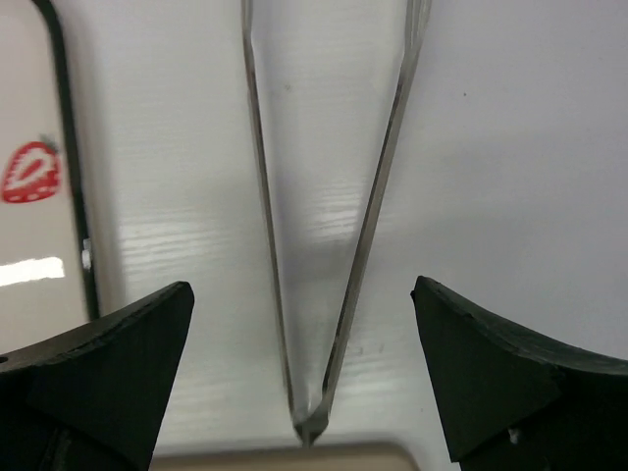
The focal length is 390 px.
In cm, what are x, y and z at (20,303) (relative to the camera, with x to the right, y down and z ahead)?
(-16.5, 3.6, 21.4)

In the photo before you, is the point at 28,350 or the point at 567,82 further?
the point at 567,82

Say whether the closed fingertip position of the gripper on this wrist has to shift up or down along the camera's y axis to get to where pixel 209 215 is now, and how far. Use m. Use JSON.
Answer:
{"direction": "up", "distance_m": 0.032}

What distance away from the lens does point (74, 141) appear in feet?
0.662

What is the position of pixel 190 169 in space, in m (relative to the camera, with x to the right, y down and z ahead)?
(-0.071, -0.039, 0.219)

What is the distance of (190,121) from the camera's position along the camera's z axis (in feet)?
0.715

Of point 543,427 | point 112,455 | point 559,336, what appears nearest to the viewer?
point 543,427

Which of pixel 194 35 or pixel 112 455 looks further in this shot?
pixel 194 35

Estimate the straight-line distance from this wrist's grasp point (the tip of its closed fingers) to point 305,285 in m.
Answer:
0.077

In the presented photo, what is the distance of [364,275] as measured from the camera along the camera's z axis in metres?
0.227

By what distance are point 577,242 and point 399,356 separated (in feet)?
0.426

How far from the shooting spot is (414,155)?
226 millimetres

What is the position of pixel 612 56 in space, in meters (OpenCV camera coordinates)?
(0.180, -0.110, 0.232)

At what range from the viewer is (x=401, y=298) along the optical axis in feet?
0.752

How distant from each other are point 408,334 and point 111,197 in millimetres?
188

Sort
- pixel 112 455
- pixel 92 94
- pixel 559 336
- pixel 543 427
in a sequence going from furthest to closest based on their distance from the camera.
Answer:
pixel 559 336 → pixel 92 94 → pixel 112 455 → pixel 543 427

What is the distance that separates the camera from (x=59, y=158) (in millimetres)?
211

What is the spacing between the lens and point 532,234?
0.765ft

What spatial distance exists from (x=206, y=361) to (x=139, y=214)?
0.304ft

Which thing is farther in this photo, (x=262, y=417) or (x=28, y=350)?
(x=262, y=417)

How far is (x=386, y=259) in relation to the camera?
0.228m

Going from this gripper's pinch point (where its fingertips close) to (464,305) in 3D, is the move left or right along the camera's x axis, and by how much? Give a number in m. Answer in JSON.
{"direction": "right", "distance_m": 0.048}

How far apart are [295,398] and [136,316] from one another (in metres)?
0.148

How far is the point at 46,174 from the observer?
21.1cm

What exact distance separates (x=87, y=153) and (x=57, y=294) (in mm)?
81

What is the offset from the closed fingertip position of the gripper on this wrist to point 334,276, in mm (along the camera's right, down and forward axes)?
(16, 3, 77)
